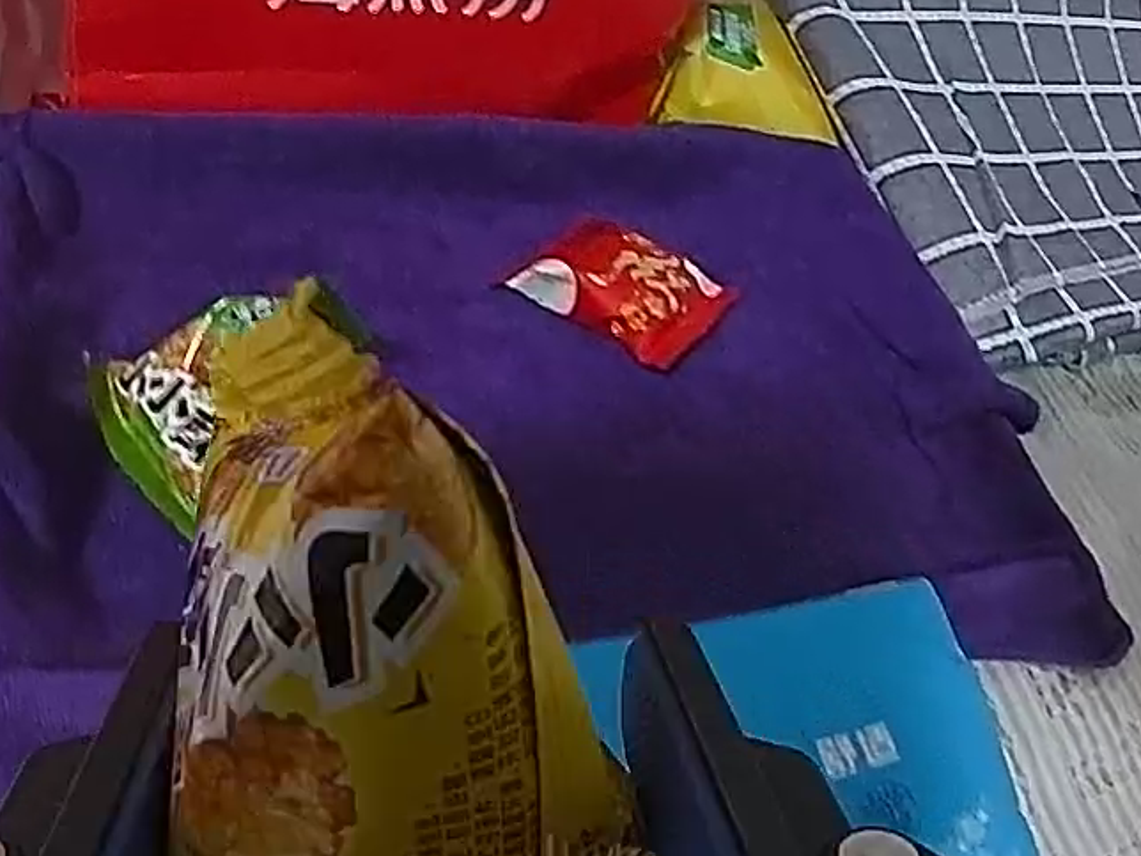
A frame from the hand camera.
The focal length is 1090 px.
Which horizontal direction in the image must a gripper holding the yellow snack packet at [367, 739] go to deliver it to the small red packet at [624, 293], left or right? right
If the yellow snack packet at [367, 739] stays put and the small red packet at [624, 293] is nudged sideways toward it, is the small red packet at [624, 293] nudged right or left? left
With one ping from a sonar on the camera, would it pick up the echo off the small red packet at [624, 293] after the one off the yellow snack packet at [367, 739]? yes
